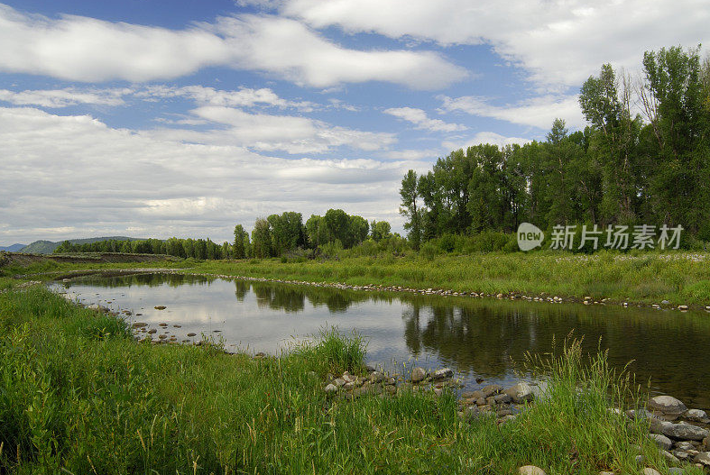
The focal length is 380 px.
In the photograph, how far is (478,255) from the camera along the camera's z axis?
43084mm

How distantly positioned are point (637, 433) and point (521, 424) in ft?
4.48

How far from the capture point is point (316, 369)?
888 cm

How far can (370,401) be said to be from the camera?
17.9 ft

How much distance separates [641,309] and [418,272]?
1436 cm

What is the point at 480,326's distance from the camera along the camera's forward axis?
15.0 metres

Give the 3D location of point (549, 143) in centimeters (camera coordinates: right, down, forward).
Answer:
(2920, -1405, 5704)

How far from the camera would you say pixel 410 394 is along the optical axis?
596 centimetres

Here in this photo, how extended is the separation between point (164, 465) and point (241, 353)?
7857 millimetres

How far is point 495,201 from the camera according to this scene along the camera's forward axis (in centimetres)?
6608

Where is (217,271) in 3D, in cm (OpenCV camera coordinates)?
(-2134, 535, 5947)

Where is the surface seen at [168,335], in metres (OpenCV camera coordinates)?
(-7.03, 3.70, 14.40)

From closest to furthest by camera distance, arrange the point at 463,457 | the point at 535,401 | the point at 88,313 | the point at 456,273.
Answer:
the point at 463,457
the point at 535,401
the point at 88,313
the point at 456,273

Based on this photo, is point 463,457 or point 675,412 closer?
point 463,457

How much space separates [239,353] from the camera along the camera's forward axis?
10.8 meters

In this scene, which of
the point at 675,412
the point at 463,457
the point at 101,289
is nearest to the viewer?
the point at 463,457

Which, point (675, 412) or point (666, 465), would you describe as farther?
point (675, 412)

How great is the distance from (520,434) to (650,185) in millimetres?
47400

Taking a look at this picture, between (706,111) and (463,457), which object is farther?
(706,111)

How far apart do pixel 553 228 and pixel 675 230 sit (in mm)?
13053

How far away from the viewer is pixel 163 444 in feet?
10.8

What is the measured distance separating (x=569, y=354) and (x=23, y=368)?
7079 mm

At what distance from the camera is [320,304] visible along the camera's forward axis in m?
23.3
